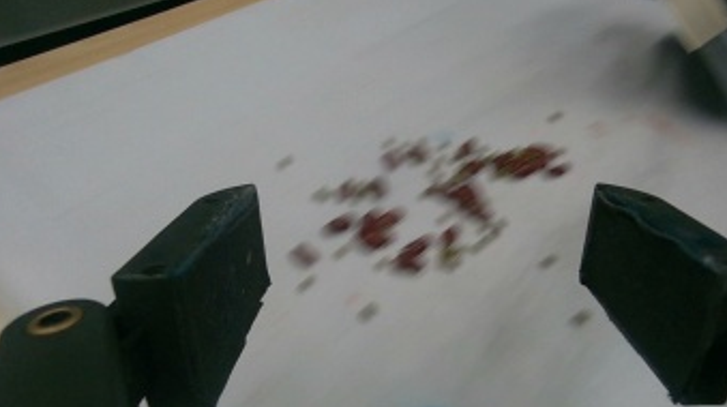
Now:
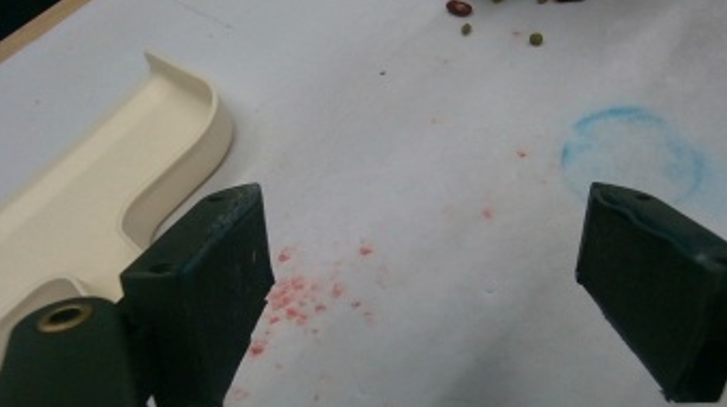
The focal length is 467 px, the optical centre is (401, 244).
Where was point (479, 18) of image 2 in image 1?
[321, 270]
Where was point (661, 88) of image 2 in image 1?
[468, 393]
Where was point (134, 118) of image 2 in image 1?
out of view
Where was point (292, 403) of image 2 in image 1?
out of view
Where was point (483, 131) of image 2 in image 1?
out of view
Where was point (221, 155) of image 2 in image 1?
out of view
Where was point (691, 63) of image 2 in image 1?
[496, 367]
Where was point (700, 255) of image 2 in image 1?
on the gripper
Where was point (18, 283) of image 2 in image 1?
out of view
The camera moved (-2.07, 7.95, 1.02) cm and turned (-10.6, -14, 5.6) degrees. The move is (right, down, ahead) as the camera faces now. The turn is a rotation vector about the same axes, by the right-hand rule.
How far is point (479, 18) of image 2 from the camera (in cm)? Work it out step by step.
Same point in image 1: (321, 270)
Lens distortion: small
Without the rotation = (321, 270) rotated by (10.6, 14, -5.6) degrees = (435, 185)
Parallax in y = 185 − 18 = 167 px
Pixels from centre = 185 − 244 = -59 px
Depth = (focal length × move down − pixels from centre × move ahead) / parallax = (467 × 7.95 − (-59) × 1.02) / 167 = (3712.65 − (-60.18)) / 167 = 3772.83 / 167 = 22.6 cm
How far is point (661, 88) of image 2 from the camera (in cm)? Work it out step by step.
Same point in image 1: (468, 393)
Lens distortion: small
Without the rotation = (468, 393) rotated by (10.6, 14, -5.6) degrees = (597, 296)
Parallax in y = 296 − 88 = 208 px
Pixels from centre = 296 − 244 = 52 px
Depth = (focal length × move down − pixels from centre × move ahead) / parallax = (467 × 7.95 − 52 × 1.02) / 208 = (3712.65 − 53.04) / 208 = 3659.61 / 208 = 17.6 cm
